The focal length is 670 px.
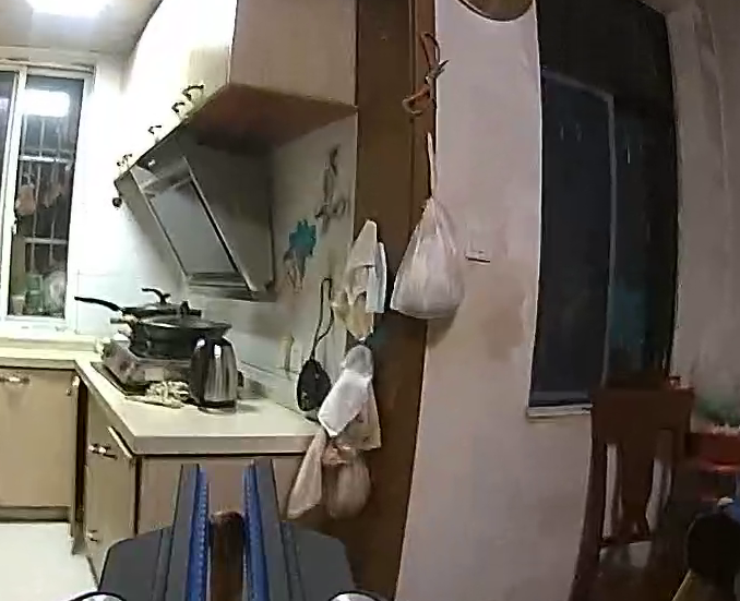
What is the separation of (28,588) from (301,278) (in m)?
1.497

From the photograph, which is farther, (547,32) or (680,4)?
(680,4)

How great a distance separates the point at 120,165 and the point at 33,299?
2.812 feet

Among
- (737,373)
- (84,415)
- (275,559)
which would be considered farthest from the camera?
(84,415)

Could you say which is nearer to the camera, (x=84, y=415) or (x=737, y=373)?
(x=737, y=373)

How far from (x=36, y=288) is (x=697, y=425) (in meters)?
3.052

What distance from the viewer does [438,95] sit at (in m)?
1.542

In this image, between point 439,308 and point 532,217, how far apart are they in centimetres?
41.9

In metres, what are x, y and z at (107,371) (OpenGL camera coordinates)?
(-0.991, -0.274, -2.410)

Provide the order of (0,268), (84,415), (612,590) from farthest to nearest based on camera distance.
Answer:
1. (0,268)
2. (84,415)
3. (612,590)

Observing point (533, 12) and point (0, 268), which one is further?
point (0, 268)

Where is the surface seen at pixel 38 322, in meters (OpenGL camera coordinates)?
(-1.680, -0.113, -3.136)

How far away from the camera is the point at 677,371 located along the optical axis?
2218 mm

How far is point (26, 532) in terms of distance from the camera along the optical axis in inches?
99.13

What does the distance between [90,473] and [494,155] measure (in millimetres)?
1774

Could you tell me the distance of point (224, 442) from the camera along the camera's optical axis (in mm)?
1606

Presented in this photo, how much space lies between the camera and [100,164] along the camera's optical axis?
3255 millimetres

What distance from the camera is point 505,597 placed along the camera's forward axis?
1.745 meters

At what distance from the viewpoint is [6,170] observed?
3030mm

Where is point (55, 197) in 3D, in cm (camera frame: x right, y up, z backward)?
(-161.5, 54.4, -318.7)

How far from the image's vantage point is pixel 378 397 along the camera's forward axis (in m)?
1.580

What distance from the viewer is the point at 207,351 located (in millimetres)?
1988

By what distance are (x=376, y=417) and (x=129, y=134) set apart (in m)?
1.975
